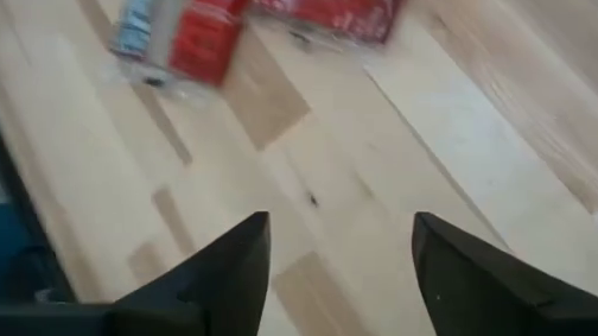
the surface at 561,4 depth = 8.4 inches
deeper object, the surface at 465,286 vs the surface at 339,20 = the surface at 339,20
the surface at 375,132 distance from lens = 9.6 inches
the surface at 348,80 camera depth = 9.9 inches
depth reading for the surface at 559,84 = 8.4 inches
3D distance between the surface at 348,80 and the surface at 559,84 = 4.8 inches
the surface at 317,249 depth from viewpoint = 9.8 inches
